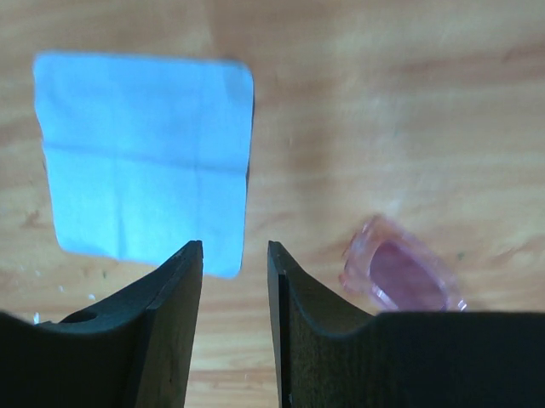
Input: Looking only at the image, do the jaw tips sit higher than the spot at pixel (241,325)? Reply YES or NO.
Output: YES.
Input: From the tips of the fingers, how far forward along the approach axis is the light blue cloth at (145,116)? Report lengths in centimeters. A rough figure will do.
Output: 10 cm.
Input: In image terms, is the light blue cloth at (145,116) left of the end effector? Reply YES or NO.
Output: YES
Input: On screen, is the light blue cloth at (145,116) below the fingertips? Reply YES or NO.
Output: NO.
